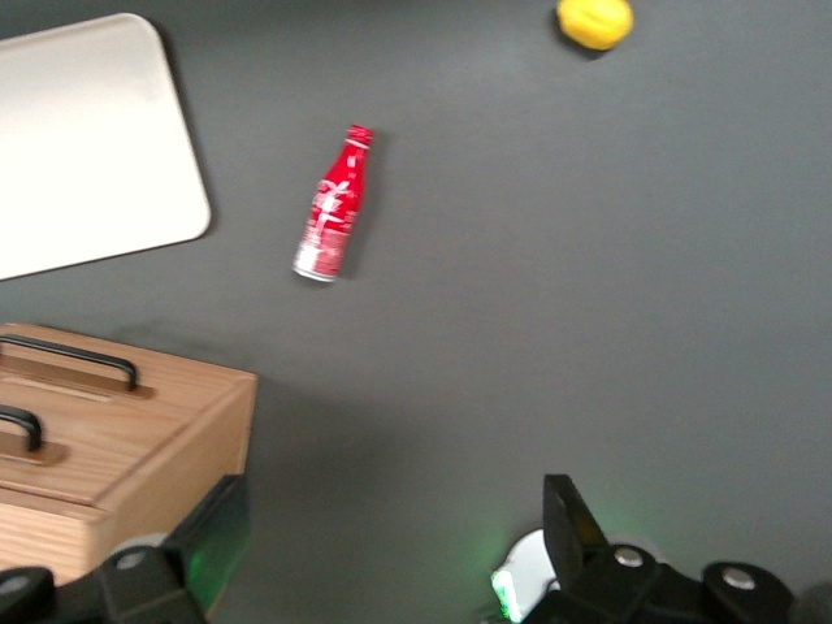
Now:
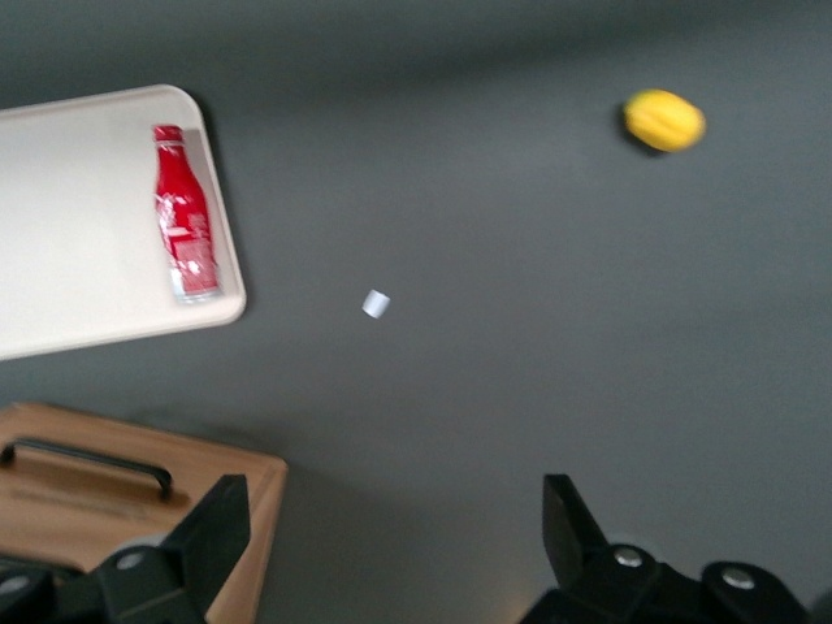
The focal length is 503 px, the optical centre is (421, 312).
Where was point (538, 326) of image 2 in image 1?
[489, 233]
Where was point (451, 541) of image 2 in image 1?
[418, 451]
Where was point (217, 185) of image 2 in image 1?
[179, 108]
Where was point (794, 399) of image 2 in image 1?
[752, 301]
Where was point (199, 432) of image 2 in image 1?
[175, 347]
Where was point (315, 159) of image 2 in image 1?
[267, 78]
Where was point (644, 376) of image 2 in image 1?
[597, 280]
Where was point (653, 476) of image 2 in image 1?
[613, 382]
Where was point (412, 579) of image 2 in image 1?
[382, 489]
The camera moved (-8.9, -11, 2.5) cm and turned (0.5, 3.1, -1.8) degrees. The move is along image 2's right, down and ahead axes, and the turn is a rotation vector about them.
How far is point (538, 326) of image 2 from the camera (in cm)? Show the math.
Match in image 1: (489, 233)
Lens distortion: small
Without the rotation = (489, 233) rotated by (-0.5, -3.1, 1.8) degrees = (464, 240)
Parallax in y = 240 − 326 = -86 px
Pixels from centre = 240 − 312 = -72 px
Depth = (focal length × move down − pixels from centre × move ahead) ÷ parallax = (503 × (-11) − (-72) × 2.5) ÷ (-86) = (-5533 − (-180)) ÷ (-86) = -5353 ÷ (-86) = 62.2 cm
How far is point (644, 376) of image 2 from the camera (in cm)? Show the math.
Match in image 1: (597, 280)
Lens distortion: small
Without the rotation = (597, 280) rotated by (-0.5, -3.1, 1.8) degrees = (568, 290)
Parallax in y = 290 − 376 = -86 px
Pixels from centre = 290 − 312 = -22 px
Depth = (focal length × move down − pixels from centre × move ahead) ÷ parallax = (503 × (-11) − (-22) × 2.5) ÷ (-86) = (-5533 − (-55)) ÷ (-86) = -5478 ÷ (-86) = 63.7 cm
